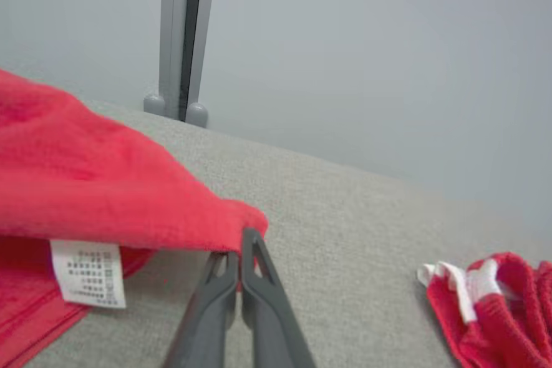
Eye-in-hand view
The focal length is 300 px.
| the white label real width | 1.0 inches |
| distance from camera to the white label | 4.4 inches |
